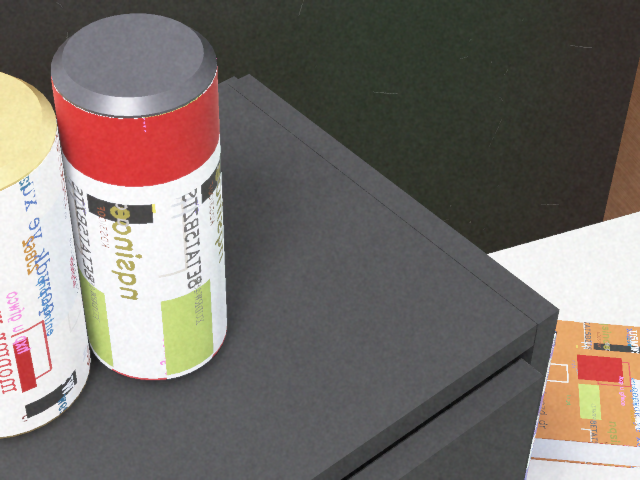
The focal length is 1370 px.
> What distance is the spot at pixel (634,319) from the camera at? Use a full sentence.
The spot at pixel (634,319) has a depth from the camera of 116.2 cm.
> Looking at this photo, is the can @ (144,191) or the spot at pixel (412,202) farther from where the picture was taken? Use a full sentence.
As for the can @ (144,191) and the spot at pixel (412,202), the farther away is the spot at pixel (412,202).
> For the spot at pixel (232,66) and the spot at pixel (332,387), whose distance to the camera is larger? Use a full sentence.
Between the spot at pixel (232,66) and the spot at pixel (332,387), the greater distance from the camera belongs to the spot at pixel (232,66).
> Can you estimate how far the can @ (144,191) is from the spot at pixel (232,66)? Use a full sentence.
As the crow flies, the spot at pixel (232,66) to the can @ (144,191) is 92.9 cm.
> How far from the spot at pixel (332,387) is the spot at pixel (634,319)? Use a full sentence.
The spot at pixel (634,319) and the spot at pixel (332,387) sit about 69.9 cm from each other.
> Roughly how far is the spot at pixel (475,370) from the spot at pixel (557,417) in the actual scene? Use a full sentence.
The direct distance between the spot at pixel (475,370) and the spot at pixel (557,417) works out to 54.5 cm.
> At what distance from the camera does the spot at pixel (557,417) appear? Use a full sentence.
Seen from the camera, the spot at pixel (557,417) lies at a depth of 105.0 cm.
